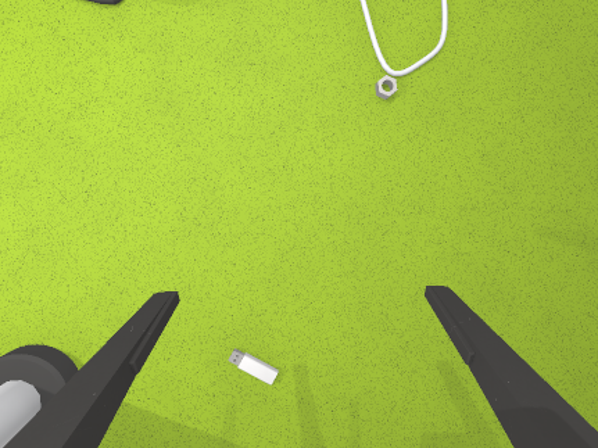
The left-right offset of the plug with respect to the end effector is 2.0 in to the left.
Only counting the approach direction, the point at (382, 440) is forward of the fingertip plane by 3.5 in.
The sideways correction needed to align the end effector with the nut is 3.7 in to the right.
The TCP must translate sideways to align with the point at (212, 408), by 3.7 in to the left.
